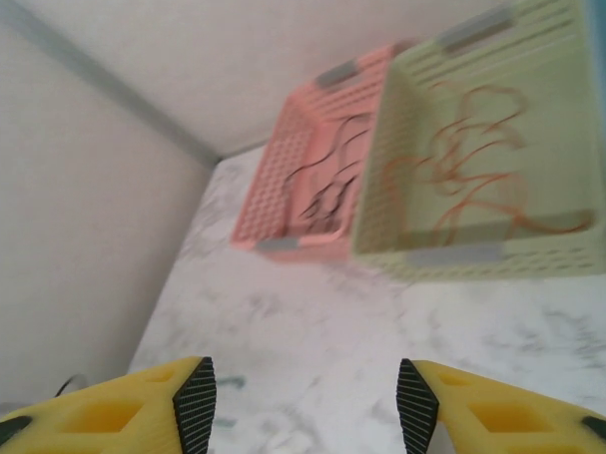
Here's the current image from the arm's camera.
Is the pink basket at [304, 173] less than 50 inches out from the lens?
yes
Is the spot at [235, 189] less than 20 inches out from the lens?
no
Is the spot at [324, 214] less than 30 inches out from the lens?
yes
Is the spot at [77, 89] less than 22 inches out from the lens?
no
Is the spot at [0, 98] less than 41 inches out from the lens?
yes
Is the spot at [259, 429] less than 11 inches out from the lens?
no
